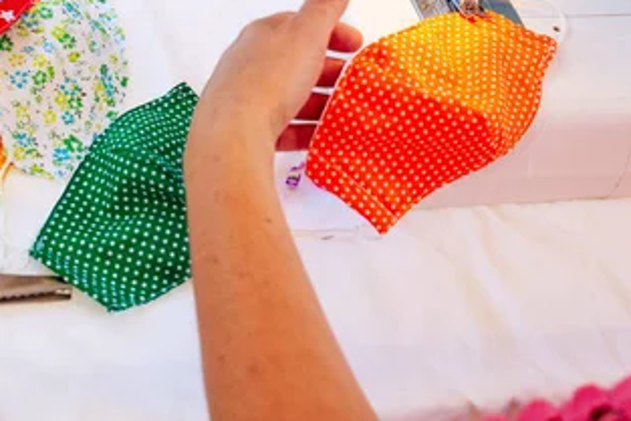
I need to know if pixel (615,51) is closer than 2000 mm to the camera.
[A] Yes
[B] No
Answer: [A]
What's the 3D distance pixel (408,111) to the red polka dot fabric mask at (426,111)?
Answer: 12 mm
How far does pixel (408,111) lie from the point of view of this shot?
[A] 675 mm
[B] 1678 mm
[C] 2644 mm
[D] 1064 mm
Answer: [D]
